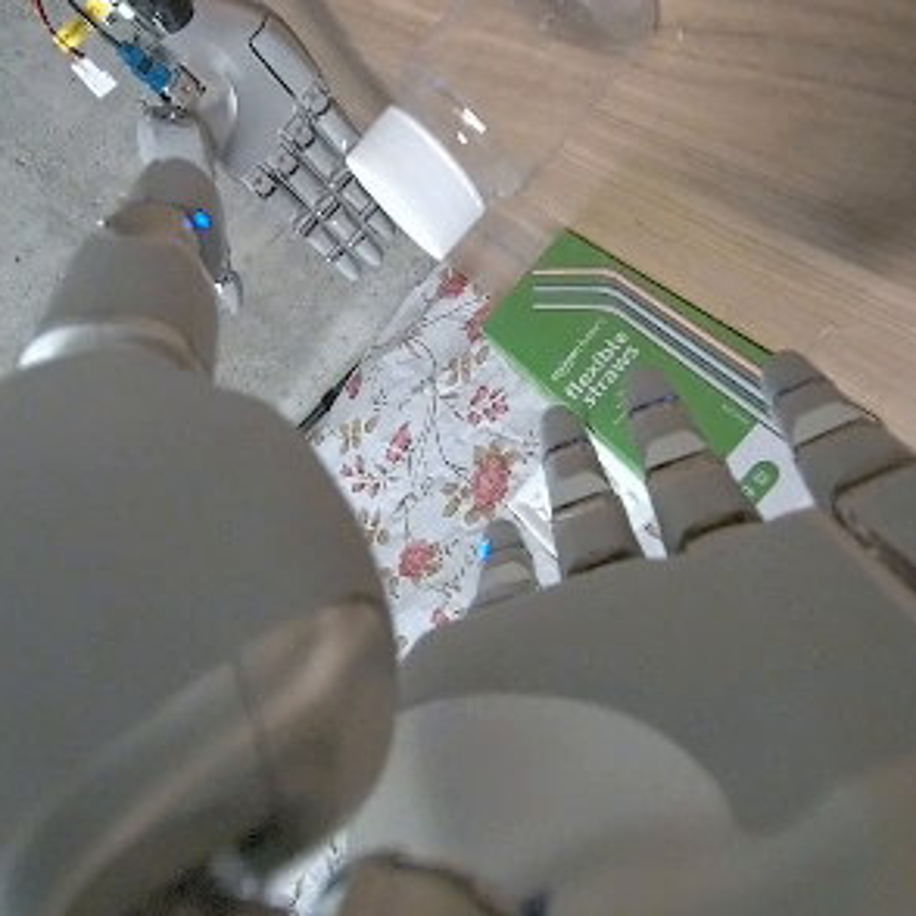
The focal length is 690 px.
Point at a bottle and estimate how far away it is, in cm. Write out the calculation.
Position in the image: (521, 54)
Endpoints: (441, 18), (571, 130)
Span in the image = sqrt((571 - 441)**2 + (130 - 18)**2) = 172 px
True span ~ 4.3 cm
Distance = focal length * true span / span in the image = 690 * 4.3 / 172 = 17.2 cm
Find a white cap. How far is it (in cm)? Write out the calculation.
Position in the image: (406, 166)
Endpoints: (387, 211), (447, 152)
Span in the image = sqrt((447 - 387)**2 + (211 - 152)**2) = 84 px
True span ~ 2.1 cm
Distance = focal length * true span / span in the image = 690 * 2.1 / 84 = 17.2 cm
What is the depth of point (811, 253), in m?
0.219
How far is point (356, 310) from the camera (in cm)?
105.4
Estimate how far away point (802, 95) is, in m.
0.168
